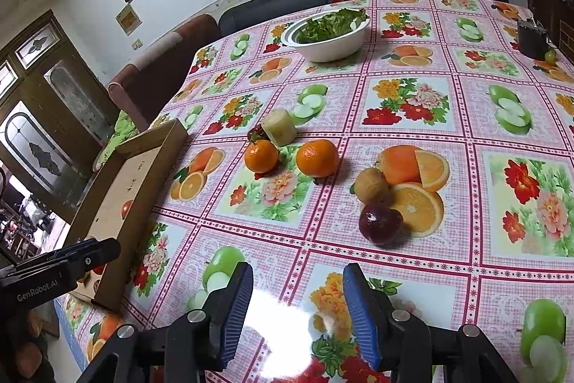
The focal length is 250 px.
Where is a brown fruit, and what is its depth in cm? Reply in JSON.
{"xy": [371, 186], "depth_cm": 17.1}
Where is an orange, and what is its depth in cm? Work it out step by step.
Location: (317, 157)
Endpoints: (296, 163), (338, 154)
Apparent size = sqrt((338 - 296)**2 + (163 - 154)**2) = 43 px
True size ~ 3.6 cm
Distance = focal length * true size / apparent size = 250 * 3.6 / 43 = 20.9 cm
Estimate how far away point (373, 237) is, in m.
0.156
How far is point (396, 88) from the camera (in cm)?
25.7
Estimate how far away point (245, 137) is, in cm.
30.9
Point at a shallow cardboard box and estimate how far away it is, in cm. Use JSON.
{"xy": [136, 172], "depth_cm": 37.5}
